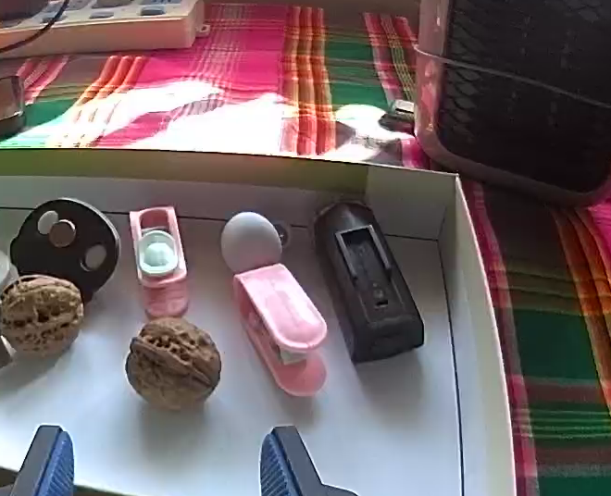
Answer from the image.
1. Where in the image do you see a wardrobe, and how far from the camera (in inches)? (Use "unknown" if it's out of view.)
unknown
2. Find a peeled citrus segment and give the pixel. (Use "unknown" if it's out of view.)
unknown
3. At which pixel can you see a grey ball, and how far away, in inches? (Use "unknown" if it's out of view.)
(x=251, y=236), 8.2 inches
4. What distance is there between the point at (x=343, y=349) and the point at (x=19, y=377)?
Best guess: 4.5 inches.
5. What's the distance to the black case at (x=368, y=279) from the camera position? (Use "unknown" if it's out of view.)
It's 7.8 inches away.
